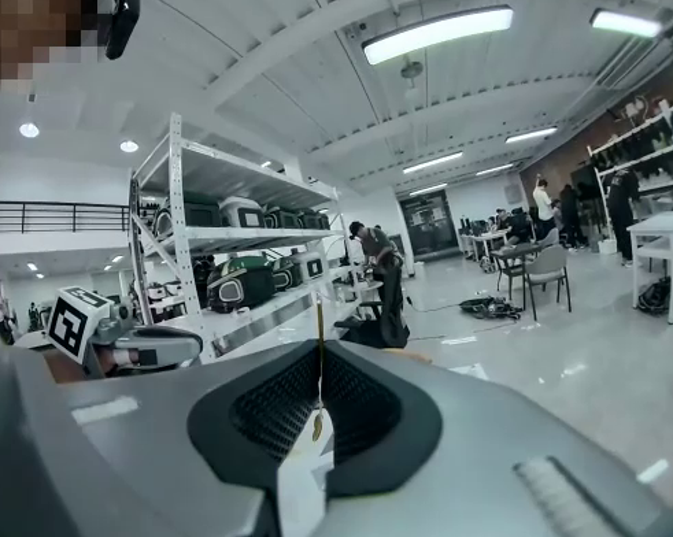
Prompt: How much farther into the scene does the spot at pixel x=453, y=177 lie than the spot at pixel x=324, y=173, in m?
Response: ~0.87 m

Prompt: Is the spot at pixel x=347, y=314 or is the spot at pixel x=272, y=180 the farther one from the camera?
Response: the spot at pixel x=347, y=314

Prompt: does the spot at pixel x=492, y=286 sit further than 5 m away from the lens
(yes/no)
Response: no

Prompt: How far does the camera sit from the spot at pixel x=258, y=189, in m?
Response: ~1.49 m

